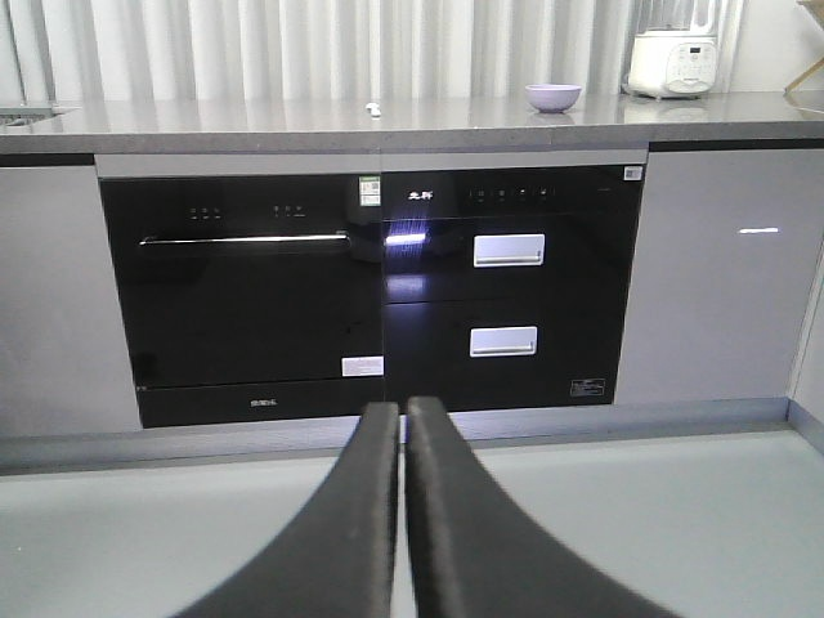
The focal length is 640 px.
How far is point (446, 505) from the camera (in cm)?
8.2
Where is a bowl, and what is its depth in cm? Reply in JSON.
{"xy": [547, 97], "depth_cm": 152.4}
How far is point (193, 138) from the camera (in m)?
1.32
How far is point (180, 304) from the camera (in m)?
1.44
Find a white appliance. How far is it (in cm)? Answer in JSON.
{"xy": [674, 65], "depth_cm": 175.1}
